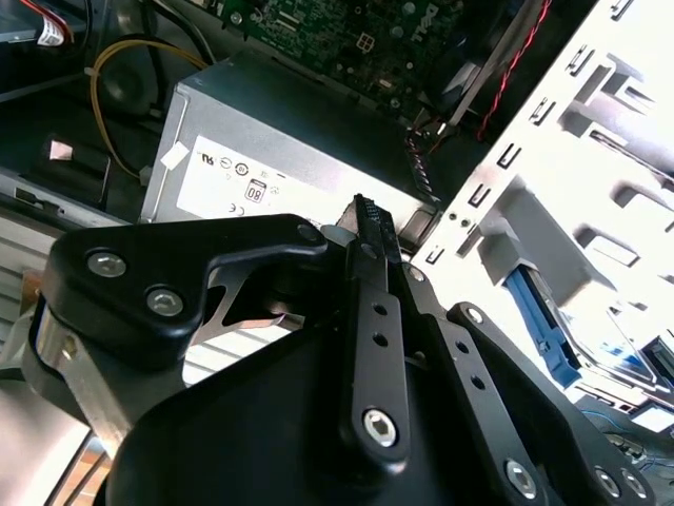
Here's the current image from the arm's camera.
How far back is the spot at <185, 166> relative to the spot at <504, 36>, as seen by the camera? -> Along the viewing axis, the spot at <185, 166> lies beyond the spot at <504, 36> by 3.7 cm.
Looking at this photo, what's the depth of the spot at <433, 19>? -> The camera sees the spot at <433, 19> at a depth of 28.9 cm.
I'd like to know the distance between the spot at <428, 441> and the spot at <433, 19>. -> From the spot at <428, 441> to the spot at <433, 19> it is 29.6 cm.
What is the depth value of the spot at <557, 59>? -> The photo places the spot at <557, 59> at a depth of 16.2 cm.
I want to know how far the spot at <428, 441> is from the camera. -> From the look of it, the spot at <428, 441> is 7.3 cm from the camera.
